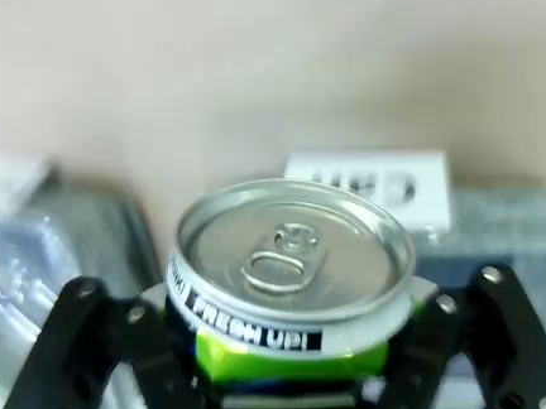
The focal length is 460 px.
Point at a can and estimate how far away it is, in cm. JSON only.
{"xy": [292, 284], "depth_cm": 9.7}
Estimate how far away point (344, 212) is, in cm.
12.1
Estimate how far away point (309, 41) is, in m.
0.317
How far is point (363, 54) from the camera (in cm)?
31.0
